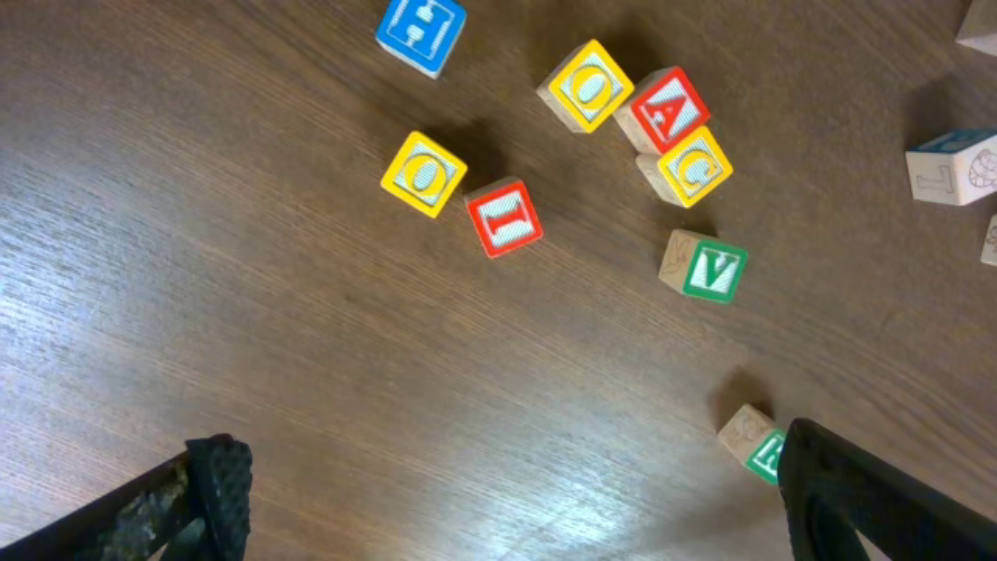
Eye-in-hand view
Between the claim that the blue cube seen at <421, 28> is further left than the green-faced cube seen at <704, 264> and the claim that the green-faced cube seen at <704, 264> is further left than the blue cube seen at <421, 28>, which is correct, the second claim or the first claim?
the first claim

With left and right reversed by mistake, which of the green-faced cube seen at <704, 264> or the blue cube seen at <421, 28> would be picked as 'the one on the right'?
the blue cube

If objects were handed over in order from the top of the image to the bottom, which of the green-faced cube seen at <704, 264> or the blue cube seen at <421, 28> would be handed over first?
the blue cube

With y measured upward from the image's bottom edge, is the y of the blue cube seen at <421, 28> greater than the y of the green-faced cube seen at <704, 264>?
yes

